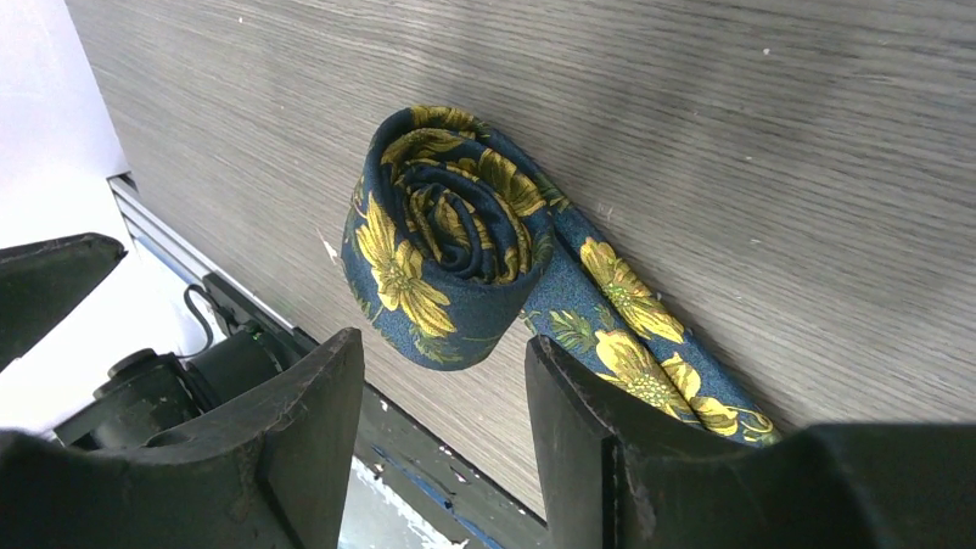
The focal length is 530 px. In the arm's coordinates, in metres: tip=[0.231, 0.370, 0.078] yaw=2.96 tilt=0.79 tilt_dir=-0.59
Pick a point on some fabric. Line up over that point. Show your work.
Fabric: at (472, 248)
Spot straight below the gripper: (467, 327)
Gap right in the picture ~ -0.011 m
Gap up in the picture ~ 0.015 m
Picture right, in the arm's axes = (cos(yaw), sin(yaw)) = (cos(2.96), sin(2.96)) = (-0.984, 0.181)
Picture up, in the arm's axes = (-sin(yaw), cos(yaw)) = (-0.181, -0.984)
Move = gap right * picture right + gap up * picture up = -0.011 * (-0.984, 0.181) + 0.015 * (-0.181, -0.984) = (0.008, -0.017) m
New position = tip + move = (0.231, 0.370) + (0.008, -0.017) = (0.239, 0.353) m
Length of the move = sqrt(0.008**2 + (-0.017)**2) = 0.019 m
Already lined up (within 0.02 m)? 0.019 < 0.02, so yes
